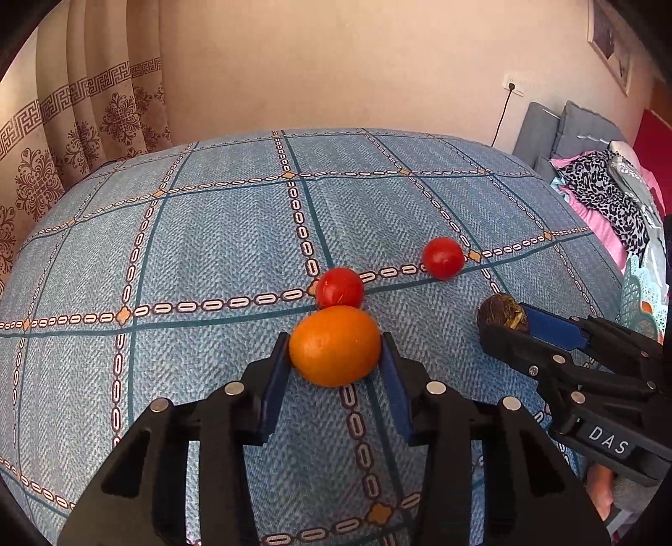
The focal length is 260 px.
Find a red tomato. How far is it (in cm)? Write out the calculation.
Pixel: (339, 288)
Opposite edges: (315, 288), (363, 287)
Size in pixels = sqrt((363 - 315)^2 + (288 - 287)^2) = 48 px
Actual size ≈ 2.6 cm
Depth = focal length * actual size / size in pixels = 260 * 2.6 / 48 = 14.1 cm
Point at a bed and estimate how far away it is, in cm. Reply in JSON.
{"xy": [202, 252], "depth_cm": 15.9}
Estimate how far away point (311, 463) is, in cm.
9.3
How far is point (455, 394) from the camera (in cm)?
7.3
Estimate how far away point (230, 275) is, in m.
0.15
